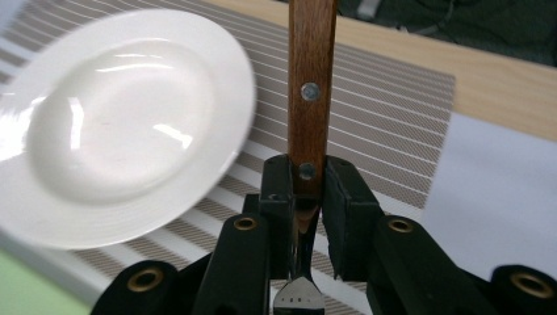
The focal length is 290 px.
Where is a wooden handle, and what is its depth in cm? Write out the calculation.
Pixel: (310, 20)
Endpoints: (289, 96), (330, 99)
Span in the image = √((330 - 289)² + (99 - 96)²) = 41 px
True span ≈ 1.1 cm
Depth = focal length · true span / span in the image = 290 · 1.1 / 41 = 7.8 cm
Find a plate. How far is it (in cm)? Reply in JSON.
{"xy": [128, 104], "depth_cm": 25.3}
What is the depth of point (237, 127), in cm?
20.2
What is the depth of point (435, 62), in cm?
27.2
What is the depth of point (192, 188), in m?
0.187
